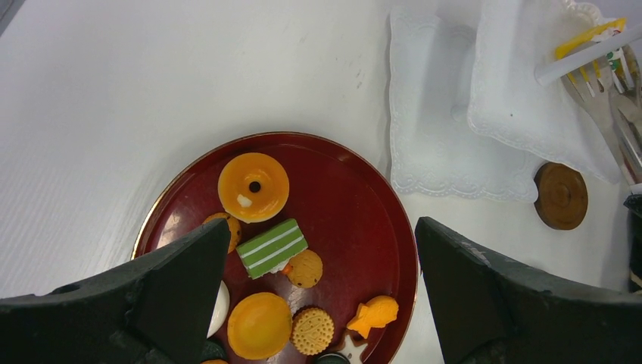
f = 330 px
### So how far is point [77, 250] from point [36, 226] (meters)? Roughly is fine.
Approx. 0.04 meters.

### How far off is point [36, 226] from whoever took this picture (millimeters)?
Approx. 288 millimeters.

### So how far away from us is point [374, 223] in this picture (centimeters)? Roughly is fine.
Approx. 40 centimeters.

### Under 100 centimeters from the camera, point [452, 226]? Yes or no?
Yes.

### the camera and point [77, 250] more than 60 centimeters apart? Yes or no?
No.

